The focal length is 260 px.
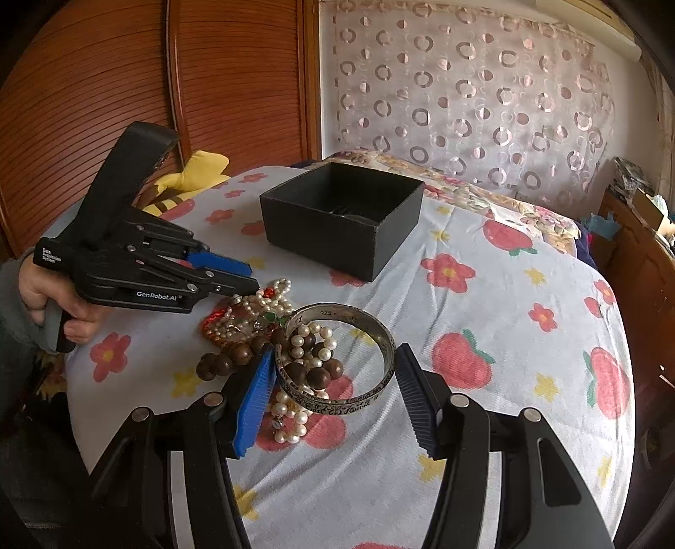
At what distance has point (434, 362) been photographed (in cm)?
16.5

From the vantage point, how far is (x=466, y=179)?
1.75 m

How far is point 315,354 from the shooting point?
14.9 cm

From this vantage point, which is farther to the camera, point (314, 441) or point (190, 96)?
point (190, 96)

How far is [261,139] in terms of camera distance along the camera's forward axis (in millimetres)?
1009

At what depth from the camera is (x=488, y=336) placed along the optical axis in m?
0.18

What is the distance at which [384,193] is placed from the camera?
0.954ft

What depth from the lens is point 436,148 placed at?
67.99 inches

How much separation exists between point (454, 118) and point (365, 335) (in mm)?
2012

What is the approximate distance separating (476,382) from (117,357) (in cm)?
28.8

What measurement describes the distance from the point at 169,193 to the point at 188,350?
675 mm

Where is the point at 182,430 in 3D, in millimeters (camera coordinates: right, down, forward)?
(-49, 46, 62)

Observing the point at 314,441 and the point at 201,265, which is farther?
the point at 201,265

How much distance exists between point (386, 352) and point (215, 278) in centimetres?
12.6

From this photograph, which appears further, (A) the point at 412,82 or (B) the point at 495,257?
(A) the point at 412,82

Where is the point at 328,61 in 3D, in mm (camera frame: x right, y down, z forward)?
(-68, -1913, 1616)

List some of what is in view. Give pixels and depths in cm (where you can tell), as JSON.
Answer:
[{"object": "engraved silver cuff bangle", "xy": [338, 363]}, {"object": "bed", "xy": [527, 321], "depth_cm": 18.5}]

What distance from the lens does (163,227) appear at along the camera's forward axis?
0.18 m
